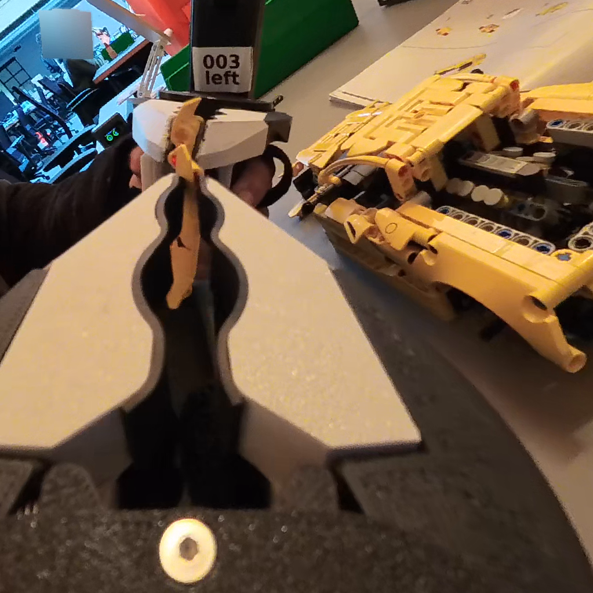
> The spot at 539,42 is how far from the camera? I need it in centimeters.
about 32.2 centimeters
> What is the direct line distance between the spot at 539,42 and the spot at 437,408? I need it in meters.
about 0.333 meters
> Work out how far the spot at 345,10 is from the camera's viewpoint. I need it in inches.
about 24.7 inches
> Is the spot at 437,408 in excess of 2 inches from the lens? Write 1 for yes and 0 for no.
1
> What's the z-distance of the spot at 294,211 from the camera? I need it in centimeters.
about 36.6 centimeters
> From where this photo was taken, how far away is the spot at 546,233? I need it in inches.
about 8.7 inches
